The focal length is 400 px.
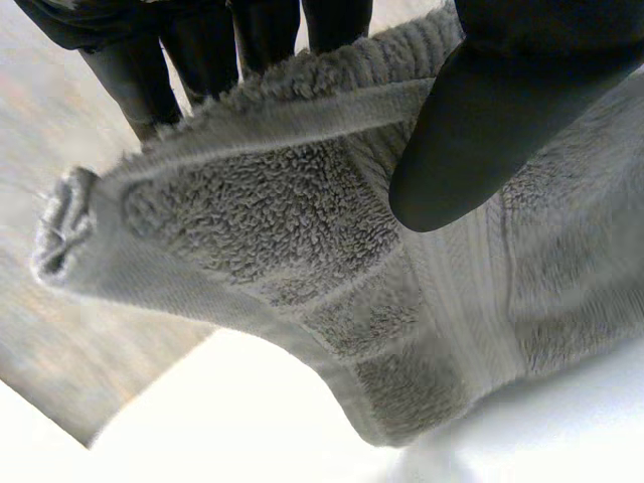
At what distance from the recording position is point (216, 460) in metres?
0.420

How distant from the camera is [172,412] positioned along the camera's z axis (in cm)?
53.1

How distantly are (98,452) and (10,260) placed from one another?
0.961 ft

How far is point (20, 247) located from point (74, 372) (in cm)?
20.1

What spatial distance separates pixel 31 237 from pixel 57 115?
0.173 metres

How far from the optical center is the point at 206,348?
62.4 cm

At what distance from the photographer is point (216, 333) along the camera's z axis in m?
0.647

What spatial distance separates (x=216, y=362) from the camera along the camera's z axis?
0.573 m

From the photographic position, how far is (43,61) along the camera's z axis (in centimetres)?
51.7

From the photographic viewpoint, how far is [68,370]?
0.587 meters

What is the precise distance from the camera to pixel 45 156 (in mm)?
535

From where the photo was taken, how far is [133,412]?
0.586m

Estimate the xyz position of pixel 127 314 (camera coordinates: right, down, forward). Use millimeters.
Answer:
(-301, 107, 604)

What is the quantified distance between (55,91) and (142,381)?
443 millimetres

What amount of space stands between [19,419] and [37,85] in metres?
0.449

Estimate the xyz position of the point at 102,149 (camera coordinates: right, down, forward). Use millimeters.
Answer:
(-314, -136, 558)

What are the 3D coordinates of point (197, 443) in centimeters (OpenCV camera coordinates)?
(-14.5, 23.0, 45.5)

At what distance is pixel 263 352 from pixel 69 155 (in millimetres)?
383
